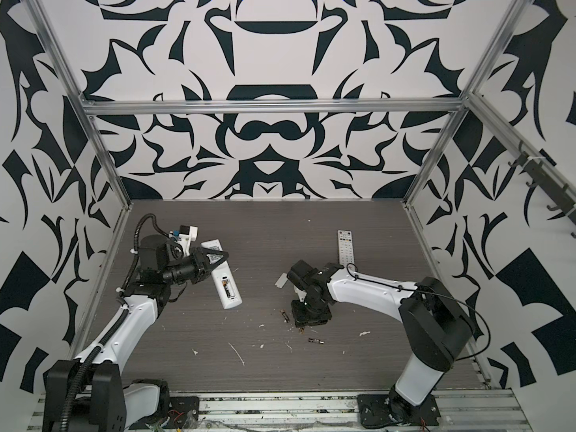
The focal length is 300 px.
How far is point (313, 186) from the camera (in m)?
1.226
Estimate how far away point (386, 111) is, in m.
0.985
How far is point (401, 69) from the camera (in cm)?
87.6
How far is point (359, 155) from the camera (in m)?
1.129
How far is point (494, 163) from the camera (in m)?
0.839
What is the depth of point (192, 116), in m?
0.999
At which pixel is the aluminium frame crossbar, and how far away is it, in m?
(88, 106), 0.939 m
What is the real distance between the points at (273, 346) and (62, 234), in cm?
69.9
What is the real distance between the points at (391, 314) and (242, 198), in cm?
85.1
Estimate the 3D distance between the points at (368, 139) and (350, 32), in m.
0.361
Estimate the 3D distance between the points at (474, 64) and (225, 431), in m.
1.221
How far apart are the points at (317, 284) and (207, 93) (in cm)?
67.7
